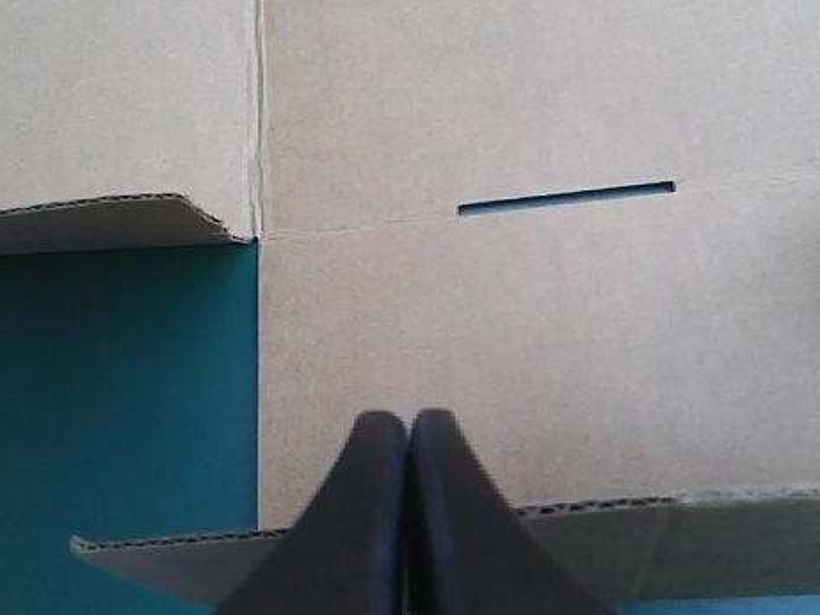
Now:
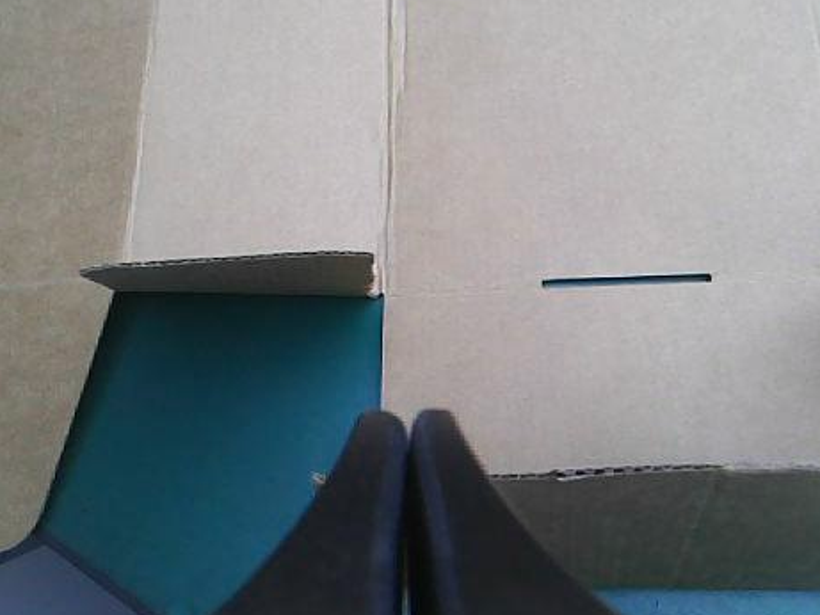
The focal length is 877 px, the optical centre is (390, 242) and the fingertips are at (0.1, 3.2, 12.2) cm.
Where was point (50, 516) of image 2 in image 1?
out of view
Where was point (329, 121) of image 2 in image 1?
[178, 17]
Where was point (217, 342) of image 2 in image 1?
[48, 314]
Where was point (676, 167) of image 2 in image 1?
[625, 45]
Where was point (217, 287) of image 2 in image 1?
[33, 246]
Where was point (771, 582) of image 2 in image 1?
[765, 591]
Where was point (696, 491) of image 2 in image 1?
[641, 527]
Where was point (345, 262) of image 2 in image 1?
[173, 206]
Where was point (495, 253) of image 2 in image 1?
[397, 174]
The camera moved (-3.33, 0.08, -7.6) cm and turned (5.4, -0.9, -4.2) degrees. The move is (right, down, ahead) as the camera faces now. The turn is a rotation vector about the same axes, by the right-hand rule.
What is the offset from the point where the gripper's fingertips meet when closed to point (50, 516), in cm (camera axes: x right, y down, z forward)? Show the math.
Same point in image 1: out of view, so can't triangulate
Estimated depth ≈ 32.7 cm
Right of the camera = (x − centre x) × depth ÷ focal length = (50 − 390) × 32.7 ÷ 877 = -12.7 cm
Down from the camera = (y − centre y) × depth ÷ focal length = (516 − 242) × 32.7 ÷ 877 = 10.2 cm
From the fingertips = (right, down, depth) − fingertips = (-12.7, 10.2, 32.7) − (0.1, 3.2, 12.2) = (-12.8, 7.0, 20.5) cm
Between the fingers? no
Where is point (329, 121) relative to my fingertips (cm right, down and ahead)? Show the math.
Same point in image 1: (178, 17)
Lens distortion: small
Without the rotation = (178, 17) rotated by (-5.4, 0.9, 4.2) degrees = (210, 90)
Disparity in x = 210 − 329 = -119 px
Pixels from centre = 210 − 390 = -180 px
Depth = (focal length × move right − pixels from centre × move ahead) ÷ disparity = (877 × (-3.33) − (-180) × (-7.6)) ÷ (-119) = (-2920.41 − 1368) ÷ (-119) = -4288.41 ÷ (-119) = 36.0 cm
Right of the camera = (x − centre x) × depth ÷ focal length = (329 − 390) × 36.0 ÷ 877 = -2.5 cm
Down from the camera = (y − centre y) × depth ÷ focal length = (121 − 242) × 36.0 ÷ 877 = -5.0 cm
From the fingertips = (right, down, depth) − fingertips = (-2.5, -5.0, 36.0) − (0.1, 3.2, 12.2) = (-2.6, -8.2, 23.8) cm
Between the fingers? no
